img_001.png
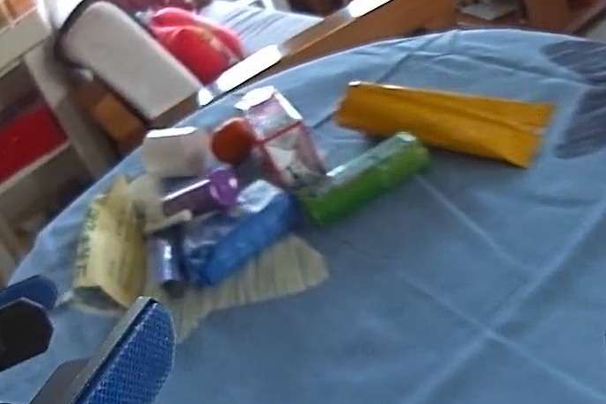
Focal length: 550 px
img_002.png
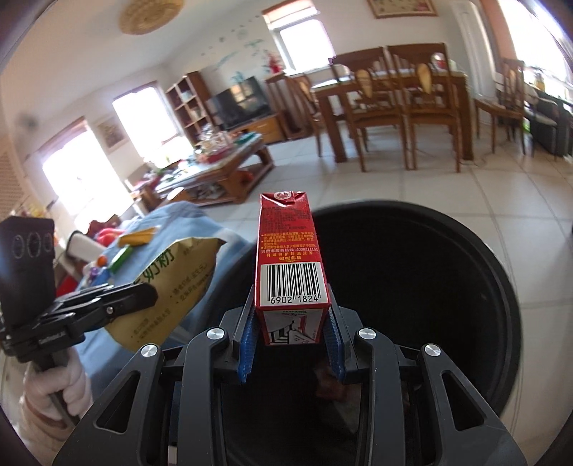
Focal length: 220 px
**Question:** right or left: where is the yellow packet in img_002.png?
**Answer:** Left.

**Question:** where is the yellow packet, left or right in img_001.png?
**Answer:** Right.

